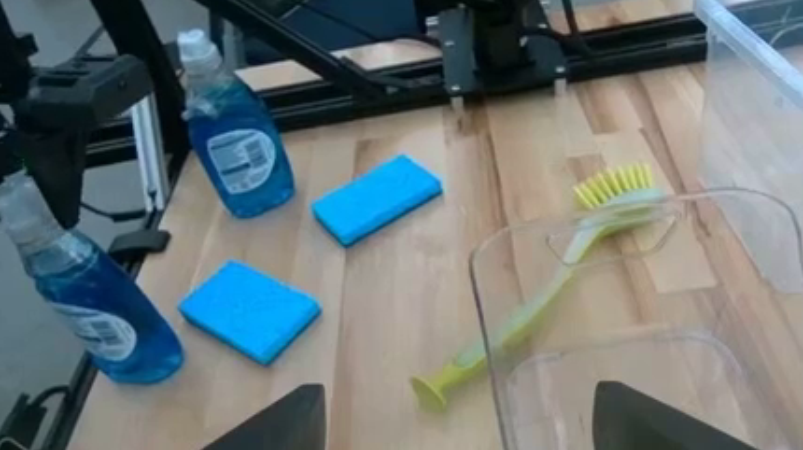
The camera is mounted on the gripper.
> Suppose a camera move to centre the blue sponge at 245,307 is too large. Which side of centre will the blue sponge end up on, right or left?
right
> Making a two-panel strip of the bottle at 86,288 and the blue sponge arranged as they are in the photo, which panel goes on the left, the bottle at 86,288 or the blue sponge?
the bottle
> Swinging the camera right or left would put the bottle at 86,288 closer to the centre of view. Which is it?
left
